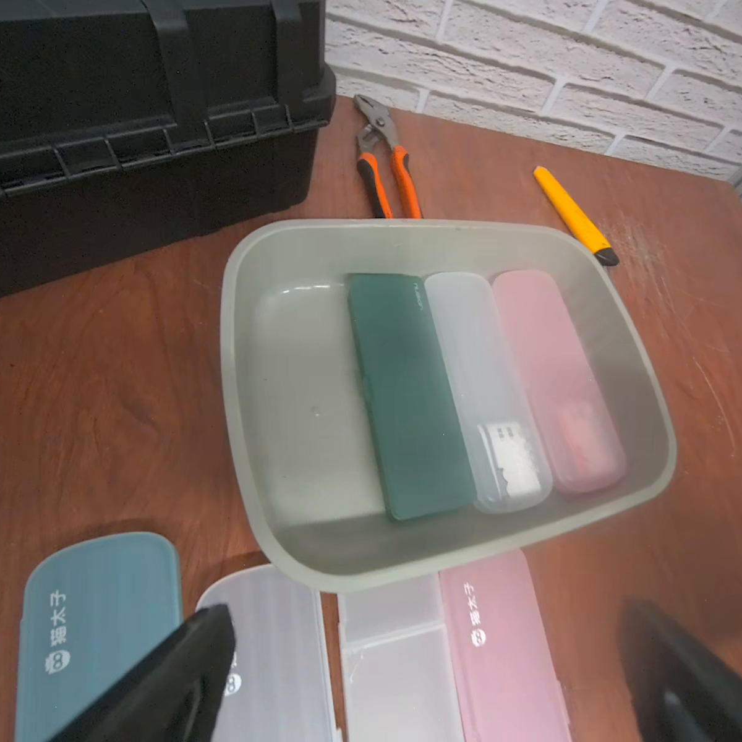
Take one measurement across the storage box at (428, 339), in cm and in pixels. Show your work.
True size ≈ 26.0 cm
Edges: (402, 220), (478, 558)
Size in the image = sqrt((478 - 402)^2 + (558 - 220)^2) = 346 px
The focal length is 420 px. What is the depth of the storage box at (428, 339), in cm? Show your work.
Depth = focal length * true size / size in the image = 420 * 26.0 / 346 = 31.6 cm
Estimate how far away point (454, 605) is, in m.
0.298
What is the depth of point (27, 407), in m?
0.278
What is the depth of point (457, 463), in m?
0.329
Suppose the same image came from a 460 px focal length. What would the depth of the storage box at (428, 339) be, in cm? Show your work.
Depth = focal length * true size / size in the image = 460 * 26.0 / 346 = 34.6 cm
